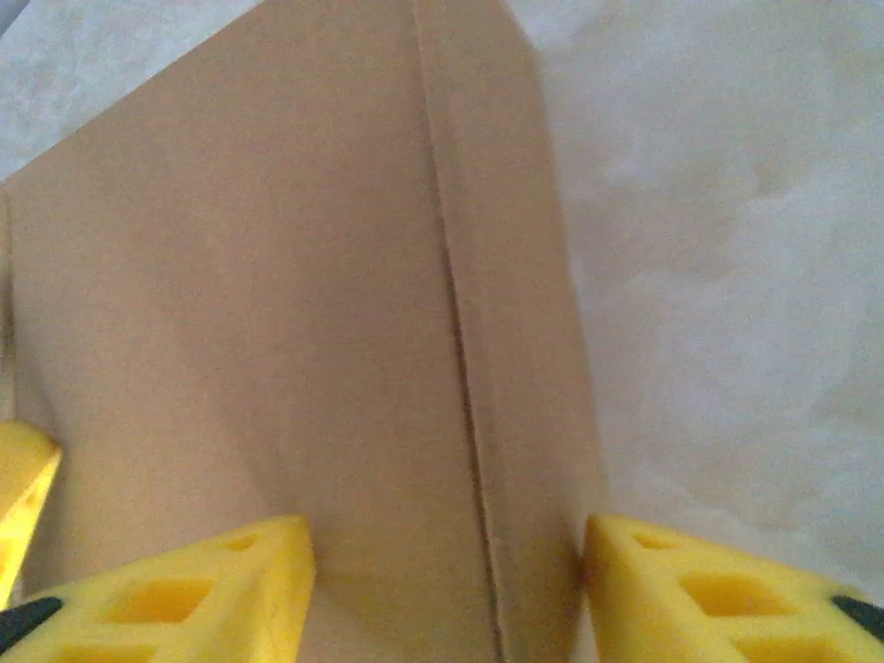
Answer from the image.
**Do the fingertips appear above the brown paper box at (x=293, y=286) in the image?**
No.

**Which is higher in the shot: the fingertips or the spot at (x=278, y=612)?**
The fingertips are higher in the shot.

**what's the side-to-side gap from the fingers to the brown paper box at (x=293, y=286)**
Looks like 3.1cm left.

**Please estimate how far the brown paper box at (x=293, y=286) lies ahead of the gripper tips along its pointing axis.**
Something like 3.7cm.

